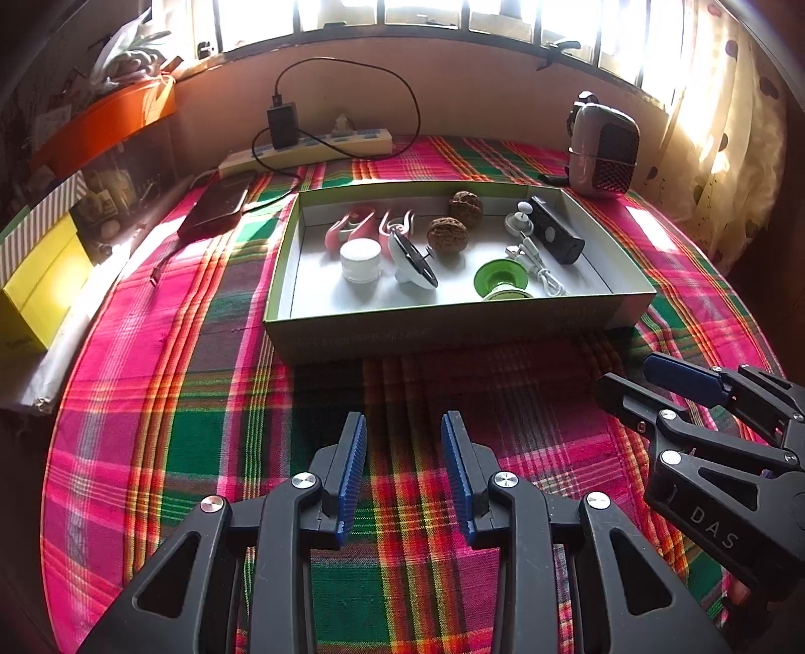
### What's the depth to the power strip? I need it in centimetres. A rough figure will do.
36 cm

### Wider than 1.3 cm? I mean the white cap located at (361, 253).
yes

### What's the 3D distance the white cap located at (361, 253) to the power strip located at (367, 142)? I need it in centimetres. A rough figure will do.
28 cm

